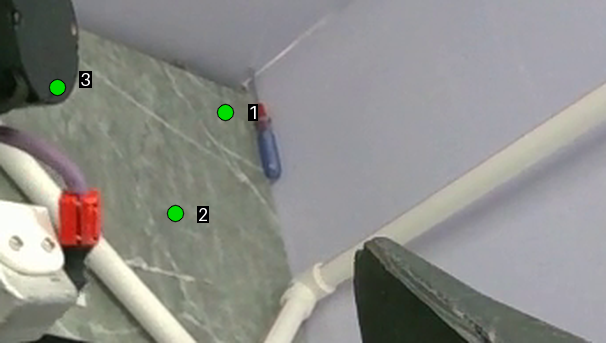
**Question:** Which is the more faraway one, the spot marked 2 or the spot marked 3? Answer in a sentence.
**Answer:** In terms of distance to the camera, between the spot marked 2 and the spot marked 3 the larger belongs to the spot marked 2.

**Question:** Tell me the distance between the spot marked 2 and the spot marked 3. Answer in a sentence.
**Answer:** Measured point to point, the spot marked 2 and the spot marked 3 are 18.8 inches apart.

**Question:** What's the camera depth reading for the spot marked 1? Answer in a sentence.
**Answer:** The spot marked 1 is at a depth of 36.2 inches.

